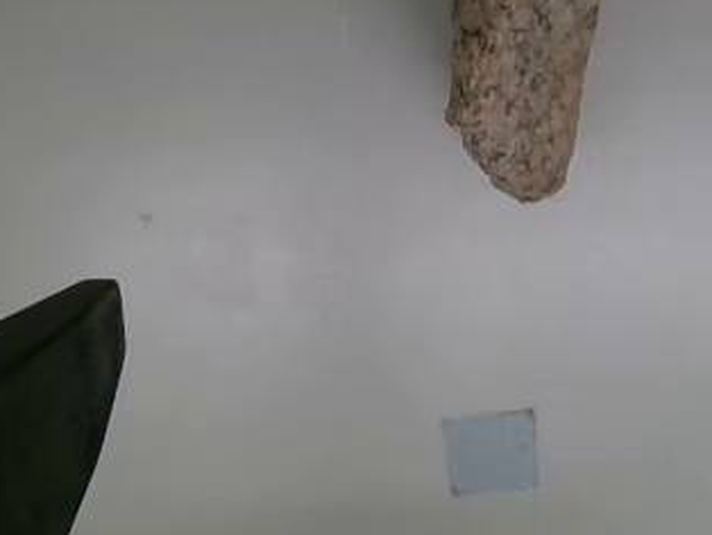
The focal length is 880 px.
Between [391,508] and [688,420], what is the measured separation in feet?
0.264

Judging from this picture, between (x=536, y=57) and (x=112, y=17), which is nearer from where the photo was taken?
(x=536, y=57)

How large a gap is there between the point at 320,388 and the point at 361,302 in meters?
0.026

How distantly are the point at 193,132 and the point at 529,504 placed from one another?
5.24 inches

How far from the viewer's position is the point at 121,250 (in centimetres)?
20.3

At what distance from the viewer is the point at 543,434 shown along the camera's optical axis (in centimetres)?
23.1

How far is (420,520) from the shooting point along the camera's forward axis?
0.797 ft

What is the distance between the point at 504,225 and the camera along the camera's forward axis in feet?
0.666

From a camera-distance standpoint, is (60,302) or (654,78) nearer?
(60,302)

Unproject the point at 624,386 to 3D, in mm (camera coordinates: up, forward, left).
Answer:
(-30, 224, -68)

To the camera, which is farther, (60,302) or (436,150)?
(436,150)

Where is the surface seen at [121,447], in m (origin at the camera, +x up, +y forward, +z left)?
(-0.045, 0.229, 0.059)

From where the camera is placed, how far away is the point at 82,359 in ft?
0.314

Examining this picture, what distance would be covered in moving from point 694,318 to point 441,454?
0.237 feet

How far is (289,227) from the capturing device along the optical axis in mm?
201

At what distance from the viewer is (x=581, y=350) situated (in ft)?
0.719

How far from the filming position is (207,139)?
7.53 inches

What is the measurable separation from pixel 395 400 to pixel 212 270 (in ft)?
0.187

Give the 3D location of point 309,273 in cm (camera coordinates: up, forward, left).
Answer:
(-0.1, 20.7, 1.1)

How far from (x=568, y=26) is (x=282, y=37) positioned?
0.206 feet

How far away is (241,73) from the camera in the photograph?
18.4 centimetres

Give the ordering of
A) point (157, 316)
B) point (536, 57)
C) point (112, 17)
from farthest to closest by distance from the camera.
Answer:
point (157, 316) > point (112, 17) > point (536, 57)

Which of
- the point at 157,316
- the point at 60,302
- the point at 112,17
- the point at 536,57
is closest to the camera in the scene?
the point at 60,302
